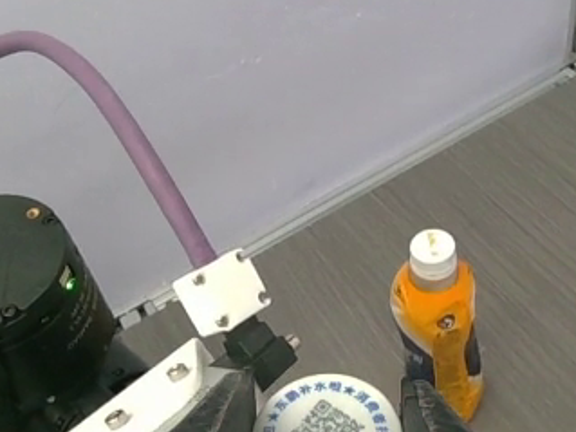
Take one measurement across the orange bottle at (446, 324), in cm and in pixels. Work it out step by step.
Real size ≈ 5.4 cm
Edges: (397, 328), (475, 322)
Size in the image = sqrt((475 - 397)^2 + (328 - 322)^2) = 78 px
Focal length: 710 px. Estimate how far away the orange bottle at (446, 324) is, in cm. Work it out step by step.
Depth = focal length * real size / size in the image = 710 * 5.4 / 78 = 49.2 cm
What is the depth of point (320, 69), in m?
0.74
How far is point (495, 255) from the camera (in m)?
0.72
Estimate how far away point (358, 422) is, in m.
0.13
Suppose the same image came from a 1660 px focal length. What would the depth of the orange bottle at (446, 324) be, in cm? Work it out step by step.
Depth = focal length * real size / size in the image = 1660 * 5.4 / 78 = 114.9 cm
